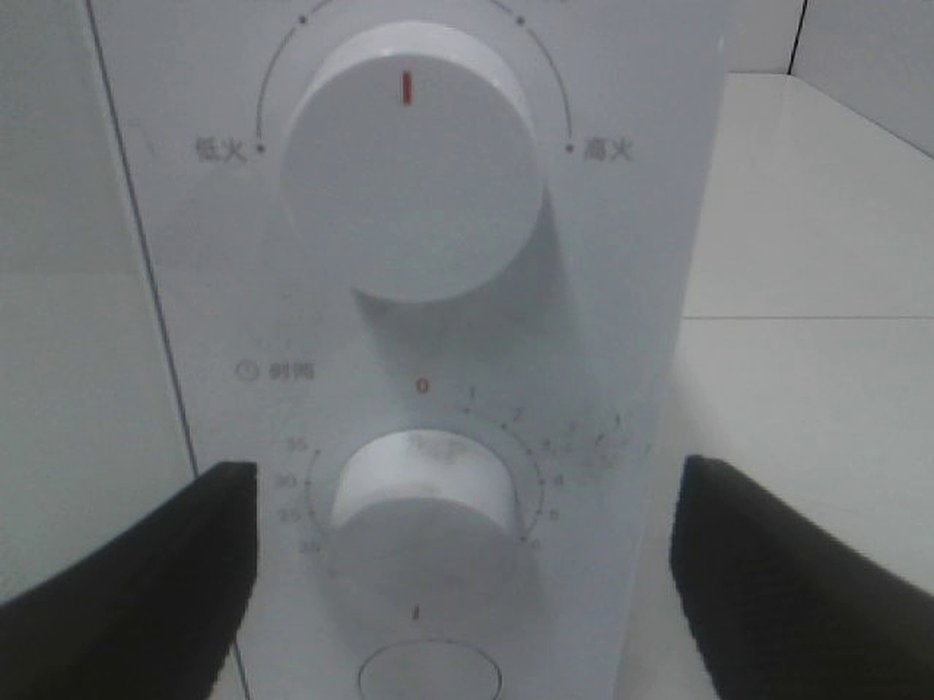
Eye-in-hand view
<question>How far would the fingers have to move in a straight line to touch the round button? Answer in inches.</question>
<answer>3 inches.</answer>
